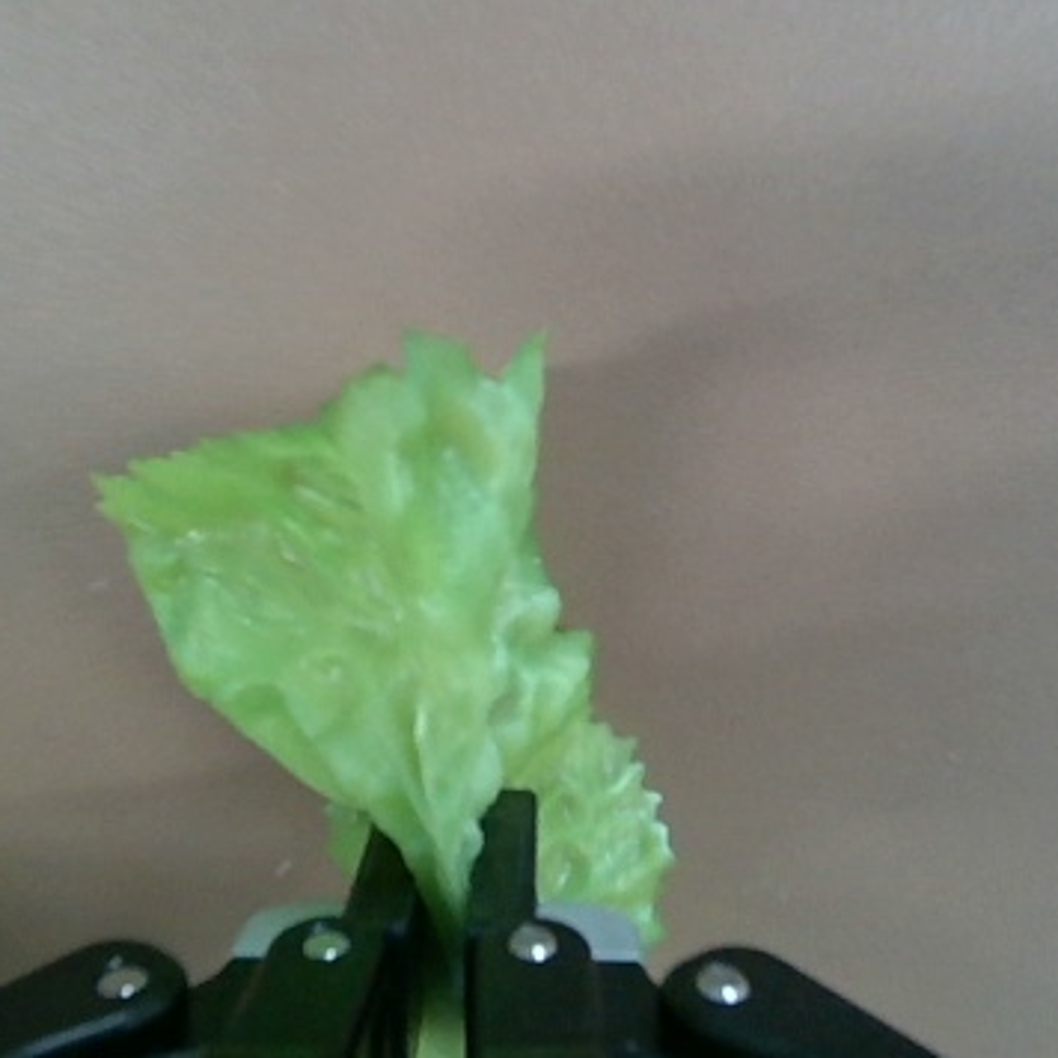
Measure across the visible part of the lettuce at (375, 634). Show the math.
Actual span: about 6.7 cm
Opposite edges: (320, 418), (456, 950)
Apparent span = sqrt((456 - 320)^2 + (950 - 418)^2) = 549 px
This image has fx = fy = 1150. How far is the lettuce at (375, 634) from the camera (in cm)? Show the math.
Depth = focal length * actual span / apparent span = 1150 * 6.7 / 549 = 14.0 cm
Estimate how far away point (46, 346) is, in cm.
17.2
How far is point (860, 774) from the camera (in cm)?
19.5
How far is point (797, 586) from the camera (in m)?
0.19
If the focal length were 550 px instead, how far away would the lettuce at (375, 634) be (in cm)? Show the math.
Depth = focal length * actual span / apparent span = 550 * 6.7 / 549 = 6.7 cm
